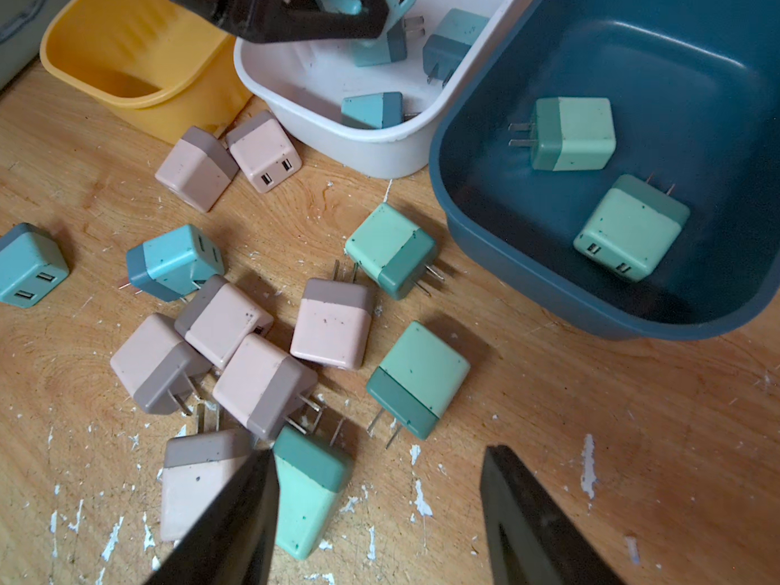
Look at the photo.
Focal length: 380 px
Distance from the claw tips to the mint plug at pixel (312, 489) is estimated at 0.117 meters.
